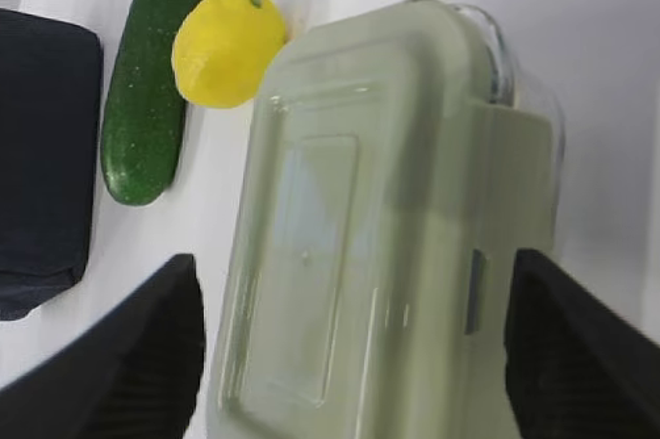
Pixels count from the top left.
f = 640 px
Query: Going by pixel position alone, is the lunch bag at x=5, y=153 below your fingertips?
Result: No
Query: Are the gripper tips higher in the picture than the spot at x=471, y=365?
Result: Yes
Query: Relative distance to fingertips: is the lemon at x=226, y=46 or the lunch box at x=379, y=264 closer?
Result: The lunch box
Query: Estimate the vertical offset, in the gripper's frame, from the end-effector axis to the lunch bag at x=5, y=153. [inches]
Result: Down 4.3 inches
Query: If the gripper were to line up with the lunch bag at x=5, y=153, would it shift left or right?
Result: Left
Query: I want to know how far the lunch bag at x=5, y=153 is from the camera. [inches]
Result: 17.9 inches
